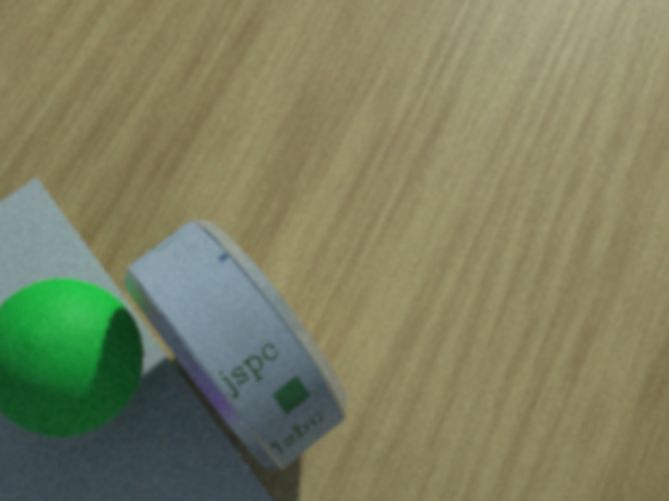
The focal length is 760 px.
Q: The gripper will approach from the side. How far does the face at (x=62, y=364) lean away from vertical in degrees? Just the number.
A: 65
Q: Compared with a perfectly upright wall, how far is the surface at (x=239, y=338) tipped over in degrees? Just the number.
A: 76
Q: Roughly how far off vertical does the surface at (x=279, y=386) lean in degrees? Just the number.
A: 52
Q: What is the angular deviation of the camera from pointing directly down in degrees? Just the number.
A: 20
